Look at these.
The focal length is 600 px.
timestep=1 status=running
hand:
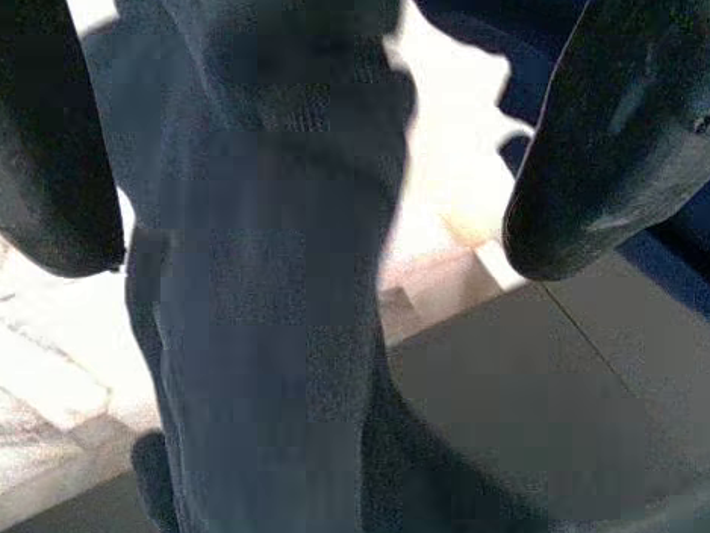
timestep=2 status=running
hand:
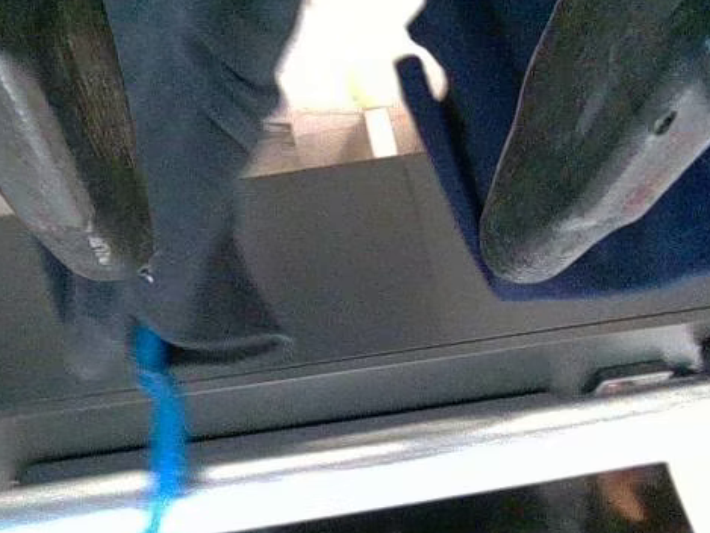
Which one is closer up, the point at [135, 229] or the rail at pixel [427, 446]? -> the point at [135, 229]
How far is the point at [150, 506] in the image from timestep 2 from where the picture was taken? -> 13.6 cm
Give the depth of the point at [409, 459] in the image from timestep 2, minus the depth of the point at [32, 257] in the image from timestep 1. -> 4.7 cm
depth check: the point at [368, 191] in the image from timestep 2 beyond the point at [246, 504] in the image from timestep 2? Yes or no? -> yes
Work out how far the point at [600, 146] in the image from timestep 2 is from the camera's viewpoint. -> 7.1 cm
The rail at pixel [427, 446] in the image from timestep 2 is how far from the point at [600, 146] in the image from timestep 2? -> 8.6 cm
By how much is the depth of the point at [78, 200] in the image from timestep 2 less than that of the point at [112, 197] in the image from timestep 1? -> 2.0 cm
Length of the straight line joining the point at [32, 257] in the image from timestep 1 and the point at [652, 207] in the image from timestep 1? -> 8.5 cm
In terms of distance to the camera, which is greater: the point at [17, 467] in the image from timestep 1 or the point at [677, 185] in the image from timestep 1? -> the point at [17, 467] in the image from timestep 1
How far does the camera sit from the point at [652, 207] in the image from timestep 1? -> 7.8 cm
